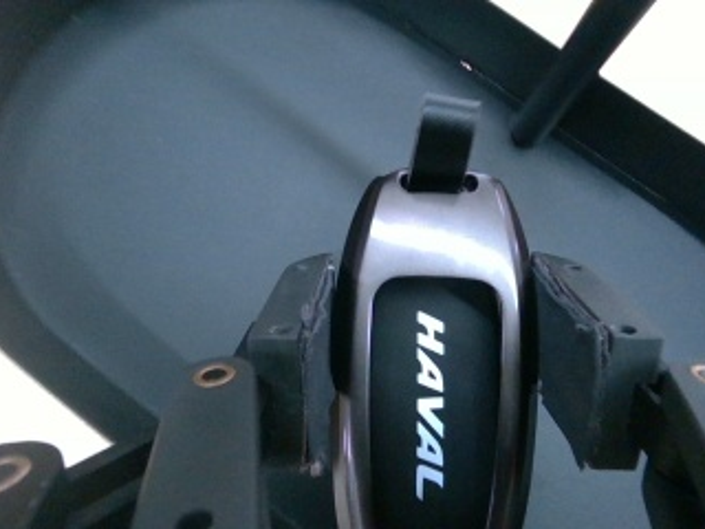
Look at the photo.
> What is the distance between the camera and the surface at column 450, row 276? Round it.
9 centimetres
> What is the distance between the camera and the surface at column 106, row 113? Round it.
17 centimetres
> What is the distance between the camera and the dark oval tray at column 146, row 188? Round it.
16 centimetres
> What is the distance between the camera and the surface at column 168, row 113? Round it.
17 centimetres
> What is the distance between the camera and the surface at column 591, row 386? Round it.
7 centimetres
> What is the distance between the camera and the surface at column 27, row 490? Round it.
5 centimetres
